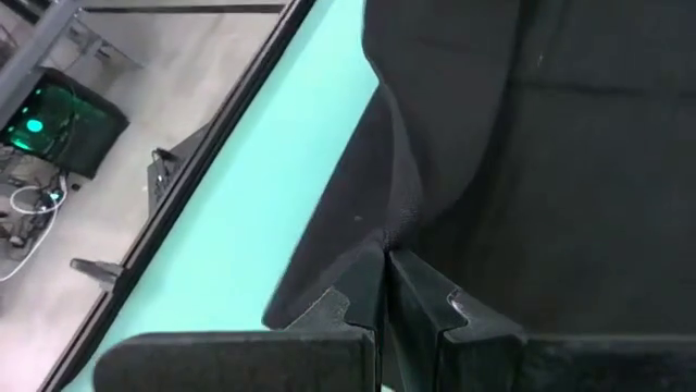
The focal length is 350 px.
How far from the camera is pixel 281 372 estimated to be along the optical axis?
1.43 inches

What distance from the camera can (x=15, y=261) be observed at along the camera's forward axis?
2366 mm

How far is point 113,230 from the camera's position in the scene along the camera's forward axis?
2027 mm

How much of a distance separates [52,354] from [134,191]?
3.118ft

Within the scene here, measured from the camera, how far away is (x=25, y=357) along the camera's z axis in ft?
6.39

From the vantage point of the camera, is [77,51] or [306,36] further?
[77,51]

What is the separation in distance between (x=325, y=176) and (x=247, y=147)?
0.375ft

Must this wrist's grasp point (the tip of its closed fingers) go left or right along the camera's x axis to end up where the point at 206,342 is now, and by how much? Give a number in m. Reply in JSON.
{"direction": "left", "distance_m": 0.025}

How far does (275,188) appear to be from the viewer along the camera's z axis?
0.33 meters

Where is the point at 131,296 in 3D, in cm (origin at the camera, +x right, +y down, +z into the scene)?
(-22.9, 10.2, 36.2)

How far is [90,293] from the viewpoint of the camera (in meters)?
1.91

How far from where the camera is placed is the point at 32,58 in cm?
215.4

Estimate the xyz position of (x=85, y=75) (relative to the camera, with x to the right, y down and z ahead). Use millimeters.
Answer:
(-2098, -970, 2748)

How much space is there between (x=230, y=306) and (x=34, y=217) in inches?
117.31

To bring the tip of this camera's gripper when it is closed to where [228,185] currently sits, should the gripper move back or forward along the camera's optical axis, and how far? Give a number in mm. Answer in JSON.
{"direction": "forward", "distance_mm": 251}

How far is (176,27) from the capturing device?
2684 mm

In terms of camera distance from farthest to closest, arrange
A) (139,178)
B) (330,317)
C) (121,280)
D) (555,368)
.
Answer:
(139,178) → (121,280) → (330,317) → (555,368)

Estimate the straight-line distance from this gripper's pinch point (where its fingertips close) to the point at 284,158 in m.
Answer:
0.25

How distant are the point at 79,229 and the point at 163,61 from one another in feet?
4.25

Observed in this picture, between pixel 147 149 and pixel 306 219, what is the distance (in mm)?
2296

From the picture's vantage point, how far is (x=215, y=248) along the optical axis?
33.4 cm

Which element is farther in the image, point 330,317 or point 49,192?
point 49,192

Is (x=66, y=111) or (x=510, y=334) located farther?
(x=66, y=111)

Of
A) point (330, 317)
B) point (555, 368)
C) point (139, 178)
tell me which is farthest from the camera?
point (139, 178)

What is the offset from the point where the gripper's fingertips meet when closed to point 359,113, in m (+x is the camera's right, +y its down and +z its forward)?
(-0.003, -0.096, 0.208)

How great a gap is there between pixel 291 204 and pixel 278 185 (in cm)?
2.8

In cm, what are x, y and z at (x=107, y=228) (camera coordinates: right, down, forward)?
(-144.9, 17.4, 207.1)
